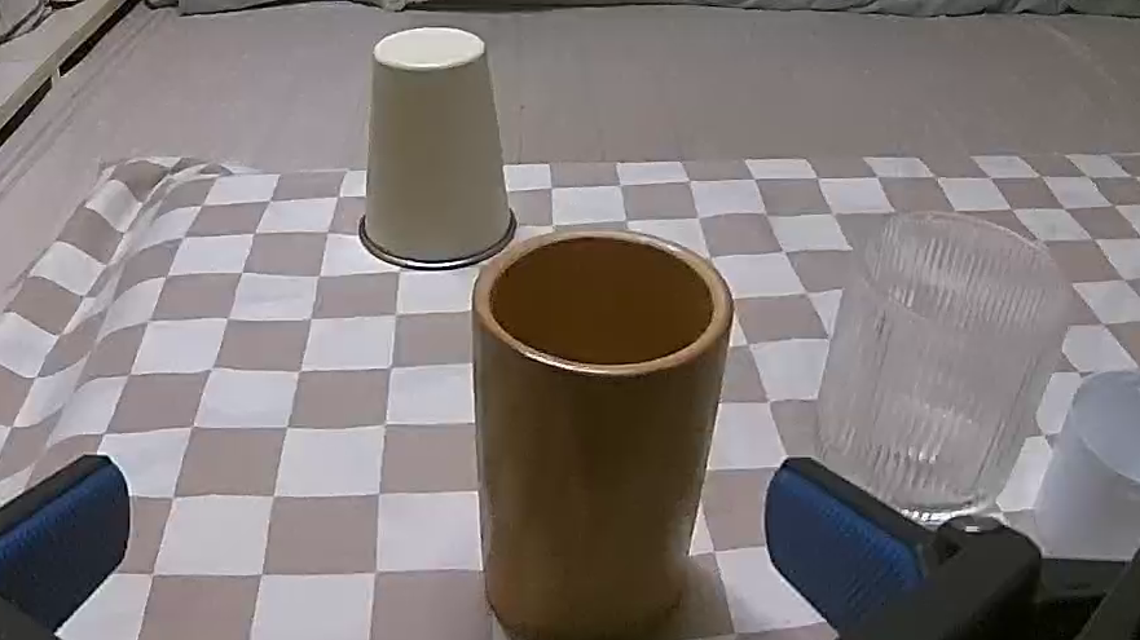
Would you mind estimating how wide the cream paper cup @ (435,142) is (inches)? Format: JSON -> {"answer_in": 2.6}
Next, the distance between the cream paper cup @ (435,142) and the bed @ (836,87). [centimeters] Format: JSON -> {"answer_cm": 56.6}
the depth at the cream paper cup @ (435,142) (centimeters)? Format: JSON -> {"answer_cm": 47.1}
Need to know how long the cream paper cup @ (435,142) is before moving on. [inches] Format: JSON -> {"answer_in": 4.8}
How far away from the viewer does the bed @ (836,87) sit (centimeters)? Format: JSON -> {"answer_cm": 87.6}
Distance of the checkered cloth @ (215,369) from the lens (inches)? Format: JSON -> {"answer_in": 16.6}
